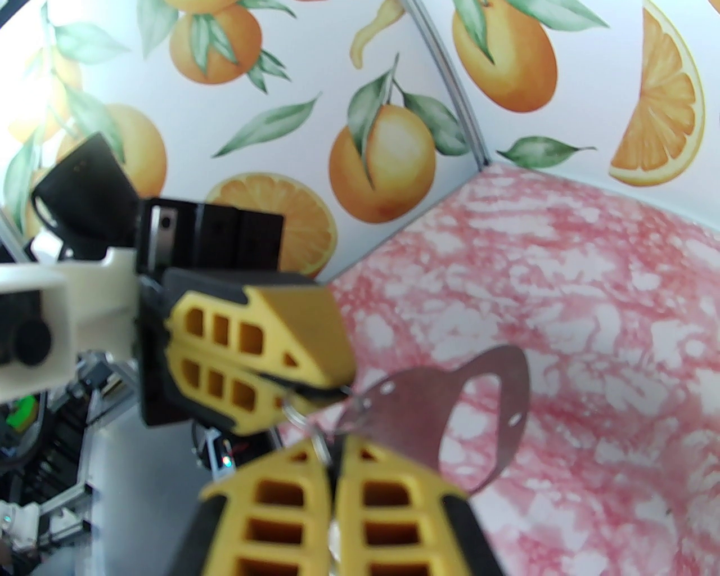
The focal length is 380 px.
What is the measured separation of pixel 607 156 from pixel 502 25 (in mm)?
315

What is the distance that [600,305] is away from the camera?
0.400 meters

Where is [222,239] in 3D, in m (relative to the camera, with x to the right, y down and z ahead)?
(-0.050, -0.014, 0.159)

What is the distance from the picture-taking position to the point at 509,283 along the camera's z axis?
522 mm

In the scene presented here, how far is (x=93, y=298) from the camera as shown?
125mm

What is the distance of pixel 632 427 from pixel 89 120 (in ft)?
3.141

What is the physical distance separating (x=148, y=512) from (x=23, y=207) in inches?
25.56

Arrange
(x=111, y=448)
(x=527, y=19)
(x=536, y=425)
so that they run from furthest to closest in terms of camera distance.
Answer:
(x=111, y=448)
(x=527, y=19)
(x=536, y=425)

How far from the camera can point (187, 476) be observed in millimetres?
523

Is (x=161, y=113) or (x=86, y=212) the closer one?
(x=86, y=212)

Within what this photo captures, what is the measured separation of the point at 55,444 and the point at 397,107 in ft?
11.010

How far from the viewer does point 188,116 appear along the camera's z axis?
63.5cm

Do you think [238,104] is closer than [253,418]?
No

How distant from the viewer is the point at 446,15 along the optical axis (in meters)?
0.641

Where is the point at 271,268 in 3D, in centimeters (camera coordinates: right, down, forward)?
(-3.1, -0.2, 17.7)

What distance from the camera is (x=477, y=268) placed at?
58.5 cm

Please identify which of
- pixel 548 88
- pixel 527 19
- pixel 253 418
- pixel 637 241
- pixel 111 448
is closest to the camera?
pixel 253 418

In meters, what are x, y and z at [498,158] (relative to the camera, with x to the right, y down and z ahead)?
(0.402, -0.285, 0.849)

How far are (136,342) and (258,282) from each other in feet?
0.229

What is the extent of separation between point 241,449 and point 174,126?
0.589 meters

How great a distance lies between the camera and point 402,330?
56.6cm

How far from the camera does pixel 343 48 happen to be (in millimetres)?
688

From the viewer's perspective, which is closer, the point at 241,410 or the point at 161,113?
the point at 241,410
